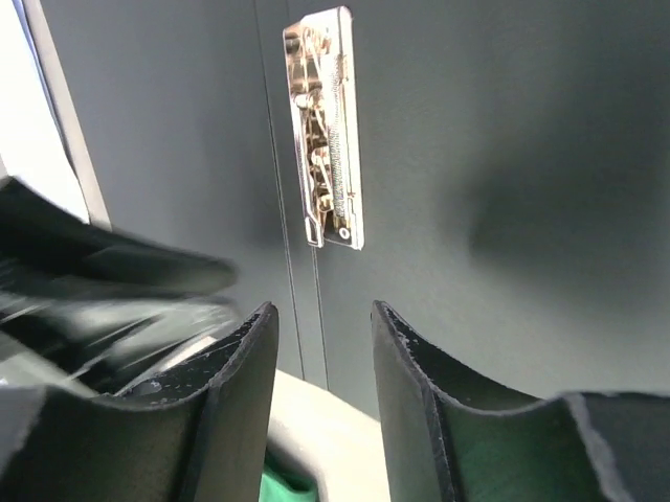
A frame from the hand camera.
The spot at (373, 70) and the clip @ (324, 136) sit about 3.8 centimeters from each other.
Relative to the spot at (542, 55), the spot at (296, 326) is further back by 13.3 centimeters.
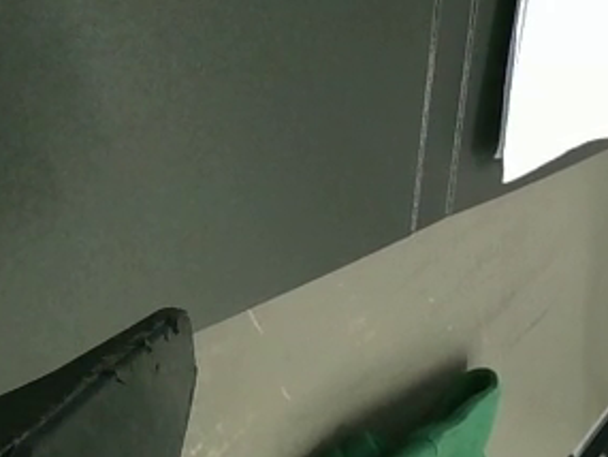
The spot at (464, 357) and the spot at (237, 208) sit about 15.9 centimeters from each other.
Relative to the spot at (235, 114), the spot at (464, 357) is further back by 13.5 centimeters.
